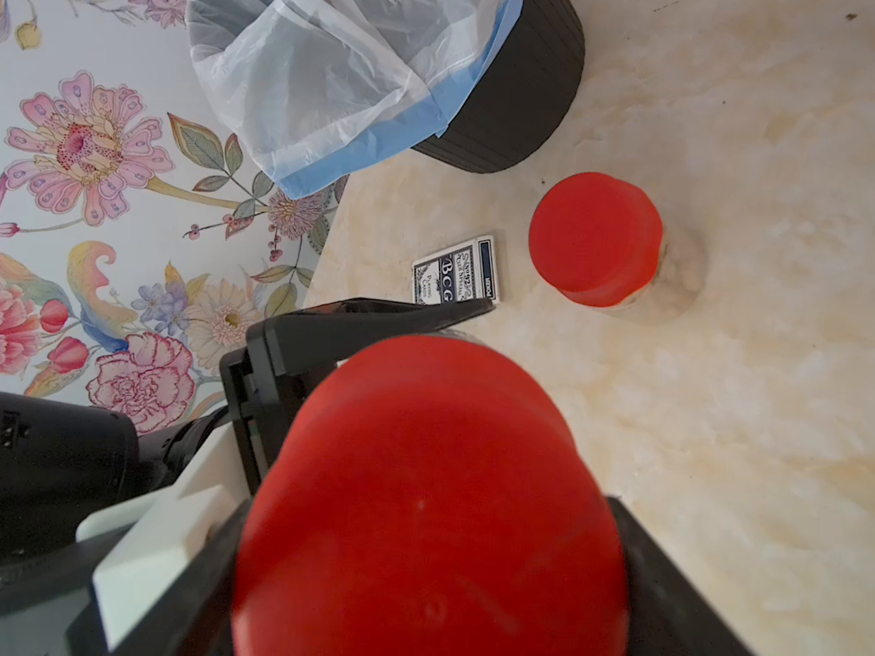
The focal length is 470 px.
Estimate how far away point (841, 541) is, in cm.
26.1
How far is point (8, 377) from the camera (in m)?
0.543
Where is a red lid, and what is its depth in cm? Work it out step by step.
Position in the image: (594, 235)
Endpoints: (532, 218), (659, 261)
Size in the image = sqrt((659 - 532)**2 + (261 - 218)**2) = 134 px
Real size ~ 7.2 cm
Depth = focal length * real size / size in the image = 470 * 7.2 / 134 = 25.3 cm
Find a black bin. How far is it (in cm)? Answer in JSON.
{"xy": [515, 106], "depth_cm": 39.1}
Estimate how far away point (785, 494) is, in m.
0.281
